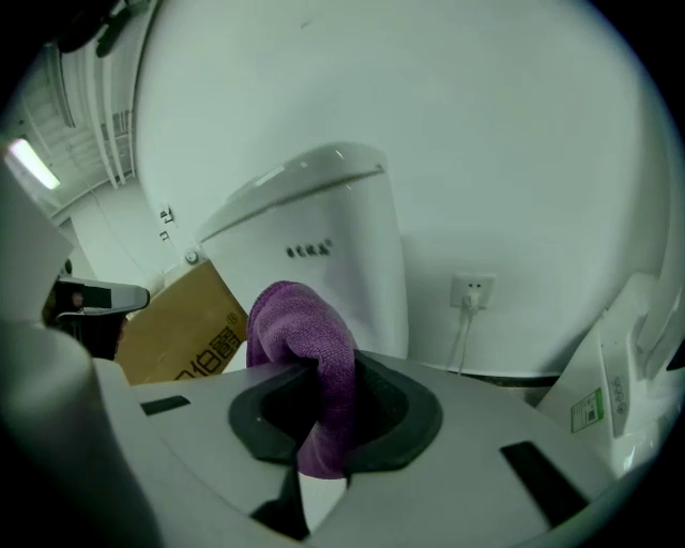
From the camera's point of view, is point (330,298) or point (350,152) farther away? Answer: I think point (330,298).
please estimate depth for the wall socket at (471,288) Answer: Looks like 0.273 m.
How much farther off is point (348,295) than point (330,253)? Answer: by 0.024 m
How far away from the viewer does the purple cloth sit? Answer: Looks like 0.085 m.
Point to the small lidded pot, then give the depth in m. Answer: I can't answer that: there isn't a small lidded pot in the photo.
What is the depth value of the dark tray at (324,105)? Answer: This photo doesn't show any dark tray.
